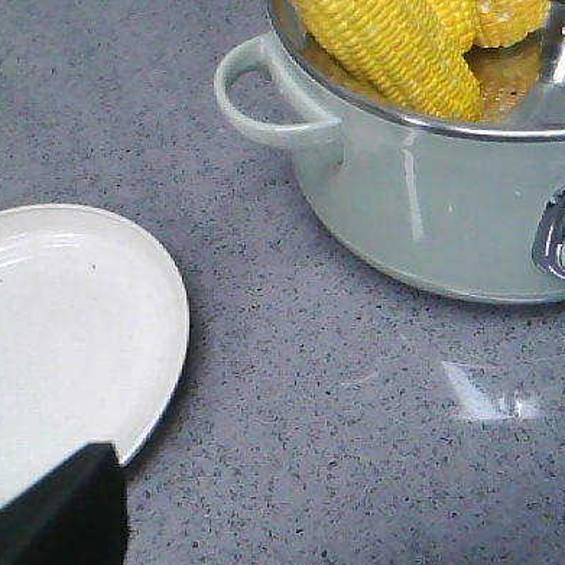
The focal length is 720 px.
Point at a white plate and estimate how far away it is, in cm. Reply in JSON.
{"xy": [46, 311], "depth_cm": 40.5}
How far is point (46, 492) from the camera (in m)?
0.096
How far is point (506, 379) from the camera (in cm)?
36.2
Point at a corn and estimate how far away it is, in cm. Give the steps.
Location: (383, 32)
Opposite edges: (349, 71), (435, 13)
Size in pixels = √((435 - 349)² + (71 - 13)²) = 104 px
Real size ≈ 4.7 cm
Depth = focal length · real size / size in pixels = 720 · 4.7 / 104 = 32.5 cm
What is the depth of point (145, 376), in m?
0.373
